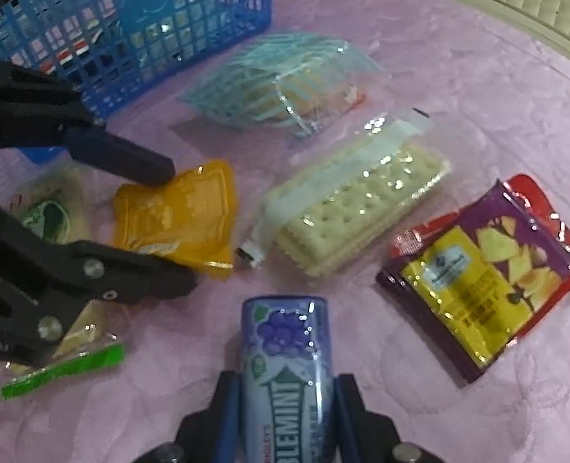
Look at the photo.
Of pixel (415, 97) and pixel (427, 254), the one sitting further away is pixel (415, 97).
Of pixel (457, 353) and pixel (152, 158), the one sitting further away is pixel (152, 158).
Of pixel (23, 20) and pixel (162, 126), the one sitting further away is pixel (162, 126).
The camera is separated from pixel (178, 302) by 6 in.
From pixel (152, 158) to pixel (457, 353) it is 6 in.
